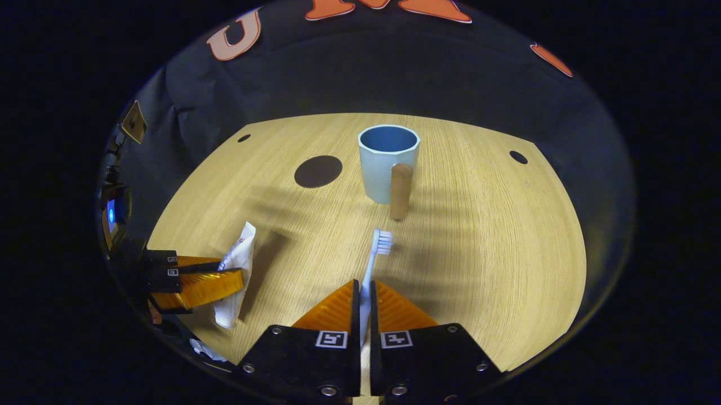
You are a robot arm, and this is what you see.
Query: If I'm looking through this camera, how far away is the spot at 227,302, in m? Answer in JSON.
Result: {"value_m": 0.132}
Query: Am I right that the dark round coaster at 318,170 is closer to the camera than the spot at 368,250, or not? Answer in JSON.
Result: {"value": false}
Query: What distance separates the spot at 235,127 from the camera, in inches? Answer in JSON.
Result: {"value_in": 20.8}
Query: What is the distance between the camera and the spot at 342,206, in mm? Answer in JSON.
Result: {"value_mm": 265}
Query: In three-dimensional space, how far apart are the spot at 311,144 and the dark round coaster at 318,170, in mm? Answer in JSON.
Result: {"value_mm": 123}
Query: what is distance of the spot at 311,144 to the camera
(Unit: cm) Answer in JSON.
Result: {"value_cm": 39.8}
